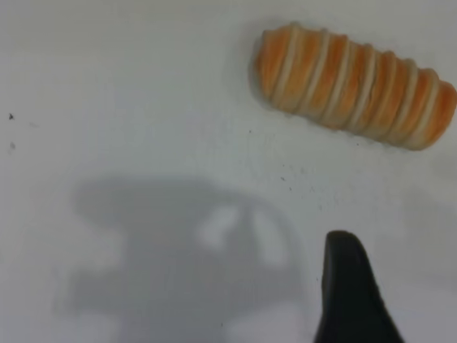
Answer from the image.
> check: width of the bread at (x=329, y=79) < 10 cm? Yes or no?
Yes.
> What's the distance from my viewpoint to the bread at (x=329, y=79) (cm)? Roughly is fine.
30 cm.
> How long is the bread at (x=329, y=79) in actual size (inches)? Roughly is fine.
5 in.
